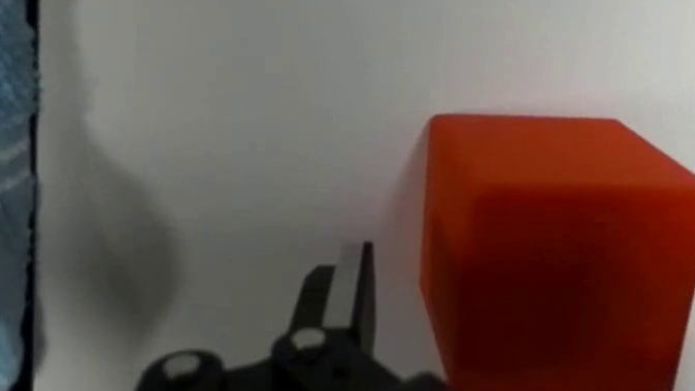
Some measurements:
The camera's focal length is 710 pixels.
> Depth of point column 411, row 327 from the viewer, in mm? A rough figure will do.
approximately 195 mm
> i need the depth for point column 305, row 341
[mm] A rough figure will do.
approximately 115 mm
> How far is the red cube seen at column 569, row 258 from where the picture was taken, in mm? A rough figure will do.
approximately 134 mm
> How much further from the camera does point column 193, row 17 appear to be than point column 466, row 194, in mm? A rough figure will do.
approximately 28 mm
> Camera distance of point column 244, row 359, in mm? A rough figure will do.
approximately 197 mm
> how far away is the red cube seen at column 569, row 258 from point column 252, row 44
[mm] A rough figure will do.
approximately 86 mm
